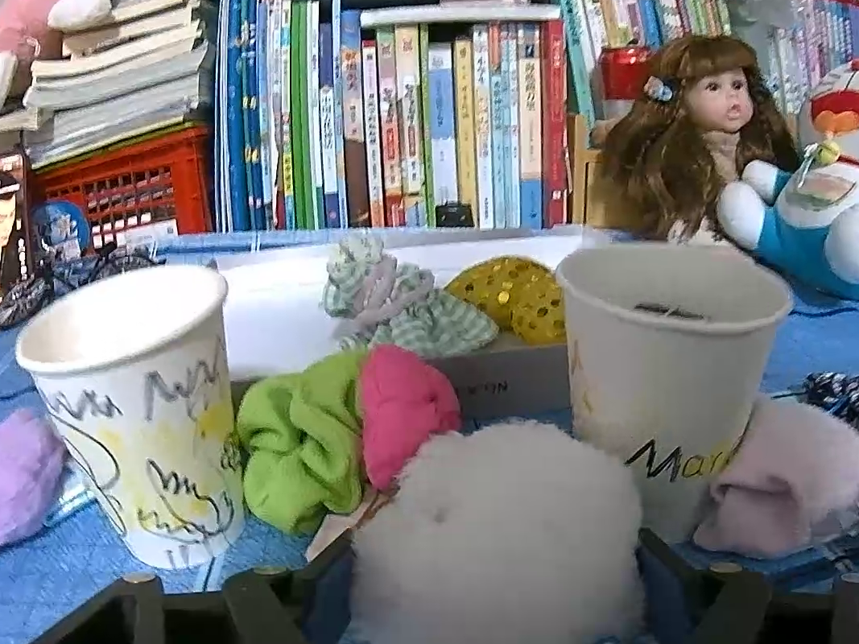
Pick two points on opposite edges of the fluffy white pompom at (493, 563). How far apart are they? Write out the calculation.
True size ≈ 6.4 cm
Endpoints: (354, 563), (637, 563)
Size in pixels = 637 − 354 = 283 px
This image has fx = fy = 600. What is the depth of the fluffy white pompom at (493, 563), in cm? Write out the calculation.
Depth = focal length × true size / size in pixels = 600 × 6.4 / 283 = 13.6 cm
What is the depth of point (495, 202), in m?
0.626
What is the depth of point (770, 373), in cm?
31.6
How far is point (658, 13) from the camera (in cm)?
57.3
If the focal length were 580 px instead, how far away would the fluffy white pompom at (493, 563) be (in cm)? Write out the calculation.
Depth = focal length × true size / size in pixels = 580 × 6.4 / 283 = 13.1 cm
